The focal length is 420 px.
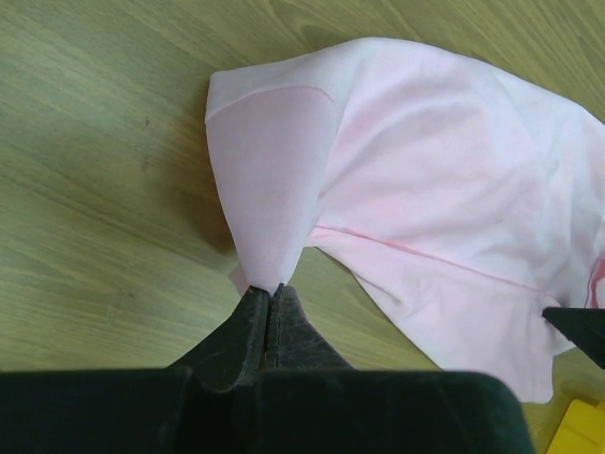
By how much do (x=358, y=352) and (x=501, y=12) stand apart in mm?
315

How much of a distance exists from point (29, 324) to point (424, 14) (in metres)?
0.350

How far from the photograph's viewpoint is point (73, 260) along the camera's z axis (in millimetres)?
247

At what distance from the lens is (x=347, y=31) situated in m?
0.303

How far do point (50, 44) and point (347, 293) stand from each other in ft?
0.854

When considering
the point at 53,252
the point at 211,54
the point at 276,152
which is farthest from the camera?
the point at 211,54

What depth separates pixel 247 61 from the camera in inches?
10.81

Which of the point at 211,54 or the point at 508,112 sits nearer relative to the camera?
the point at 211,54

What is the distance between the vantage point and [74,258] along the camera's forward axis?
0.247 metres

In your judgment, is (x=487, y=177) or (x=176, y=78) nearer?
(x=176, y=78)

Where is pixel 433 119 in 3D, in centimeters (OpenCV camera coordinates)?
(10.3, -8.4, 33.4)

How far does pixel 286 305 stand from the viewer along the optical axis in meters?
0.116

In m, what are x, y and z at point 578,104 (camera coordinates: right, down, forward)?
(0.271, -0.120, 0.421)

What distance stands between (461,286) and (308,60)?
257 millimetres

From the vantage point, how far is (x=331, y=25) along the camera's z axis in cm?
29.7

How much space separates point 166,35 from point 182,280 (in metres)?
0.152

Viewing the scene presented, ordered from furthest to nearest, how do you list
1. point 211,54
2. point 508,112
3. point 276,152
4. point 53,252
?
point 508,112
point 211,54
point 53,252
point 276,152

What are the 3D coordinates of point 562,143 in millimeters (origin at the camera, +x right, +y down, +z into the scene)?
(258, -83, 424)

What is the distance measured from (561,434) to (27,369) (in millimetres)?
609

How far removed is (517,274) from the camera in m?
0.435

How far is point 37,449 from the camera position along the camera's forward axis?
29 millimetres

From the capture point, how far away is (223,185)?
218mm

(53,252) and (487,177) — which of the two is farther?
(487,177)
